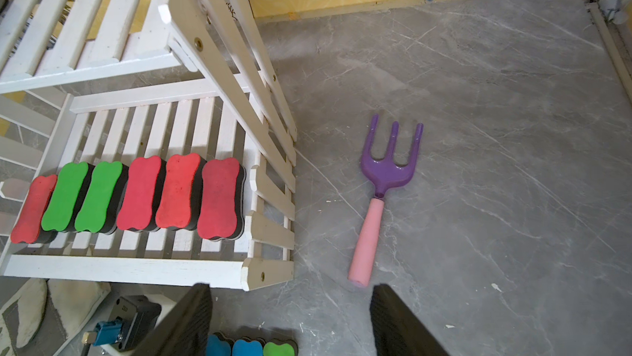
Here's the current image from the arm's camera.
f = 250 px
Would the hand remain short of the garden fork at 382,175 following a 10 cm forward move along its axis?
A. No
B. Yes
B
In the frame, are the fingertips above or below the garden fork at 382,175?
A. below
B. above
A
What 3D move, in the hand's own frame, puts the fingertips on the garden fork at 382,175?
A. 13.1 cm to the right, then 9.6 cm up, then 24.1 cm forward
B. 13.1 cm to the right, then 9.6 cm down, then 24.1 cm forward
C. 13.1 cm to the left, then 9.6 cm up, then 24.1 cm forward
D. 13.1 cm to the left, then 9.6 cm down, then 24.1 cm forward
B
